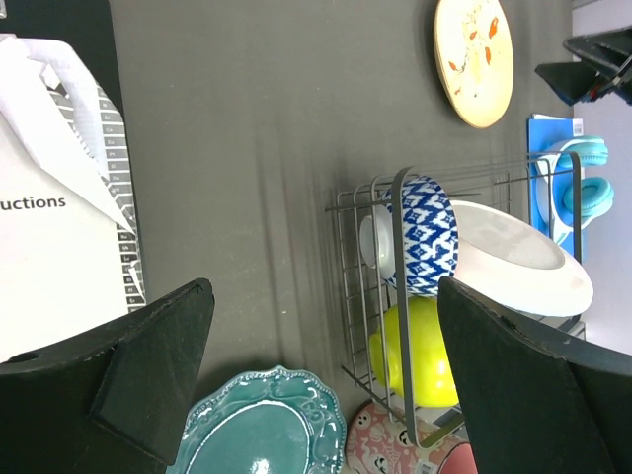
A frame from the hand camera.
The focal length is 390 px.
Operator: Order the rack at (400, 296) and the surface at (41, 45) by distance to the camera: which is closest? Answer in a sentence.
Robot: For the rack at (400, 296) versus the surface at (41, 45), closer to the camera is the surface at (41, 45).
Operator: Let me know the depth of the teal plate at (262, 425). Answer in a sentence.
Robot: The range from the camera to the teal plate at (262, 425) is 13.9 inches.
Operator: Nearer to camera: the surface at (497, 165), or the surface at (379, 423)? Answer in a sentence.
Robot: Between the surface at (379, 423) and the surface at (497, 165), the nearer to the camera turns out to be the surface at (379, 423).
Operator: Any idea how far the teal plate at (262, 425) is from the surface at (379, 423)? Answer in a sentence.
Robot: From the teal plate at (262, 425) to the surface at (379, 423) it is 5.3 inches.
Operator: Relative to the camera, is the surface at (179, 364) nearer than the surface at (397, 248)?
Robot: Yes
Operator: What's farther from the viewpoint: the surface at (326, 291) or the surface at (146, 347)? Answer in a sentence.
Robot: Between the surface at (326, 291) and the surface at (146, 347), the one lying at greater depth is the surface at (326, 291).
